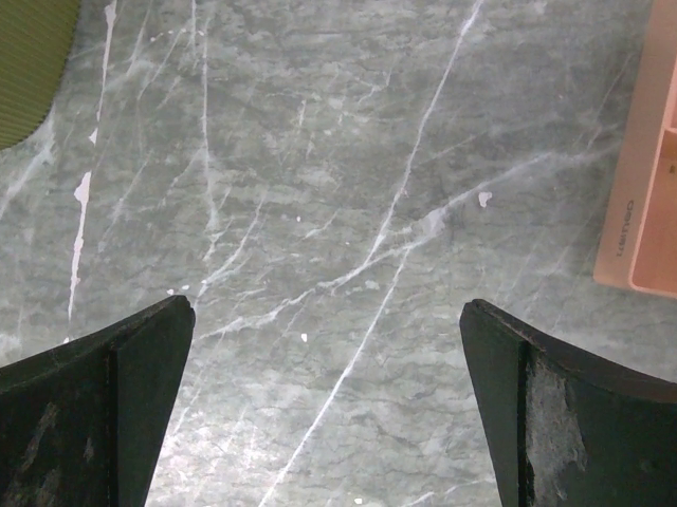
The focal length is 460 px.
The spot at pixel (113, 418) — depth? Use cm. Return JSON. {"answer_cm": 10.0}
Tell me the distance from the camera to the spot at pixel (623, 452). Use cm. Return JSON. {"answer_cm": 6.3}
Depth-wise, the spot at pixel (119, 468) or the spot at pixel (97, 146): which comes first? Return JSON. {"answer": "spot at pixel (119, 468)"}
depth from camera for the spot at pixel (574, 50)
Use cm. Return JSON. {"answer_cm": 27.3}
So how far away from us is the spot at pixel (346, 214) in this picture? Use cm. Return JSON. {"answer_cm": 28.9}
